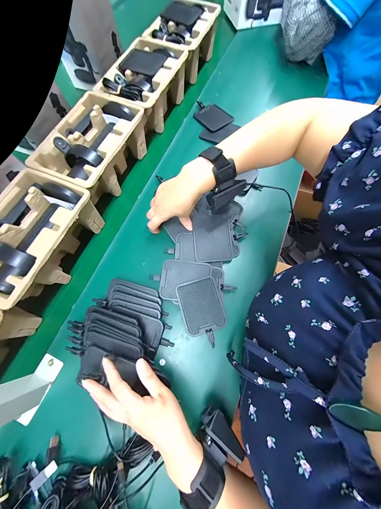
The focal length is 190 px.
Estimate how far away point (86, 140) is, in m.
0.383
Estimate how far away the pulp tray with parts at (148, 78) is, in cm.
50.7
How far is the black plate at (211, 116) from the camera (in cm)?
53.9
